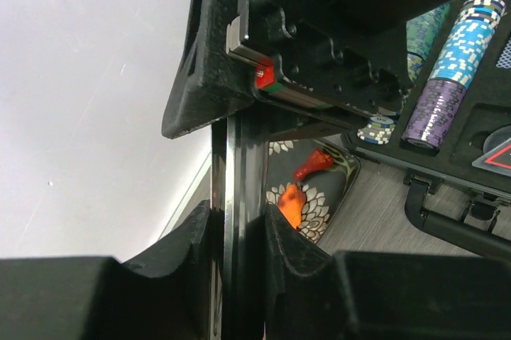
- the case at pixel (490, 110) horizontal side vs hand: right
